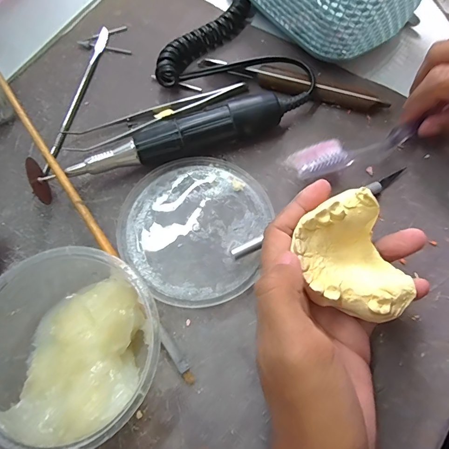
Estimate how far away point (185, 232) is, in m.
0.24
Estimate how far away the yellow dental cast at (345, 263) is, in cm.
19.2
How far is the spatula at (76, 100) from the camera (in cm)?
28.4
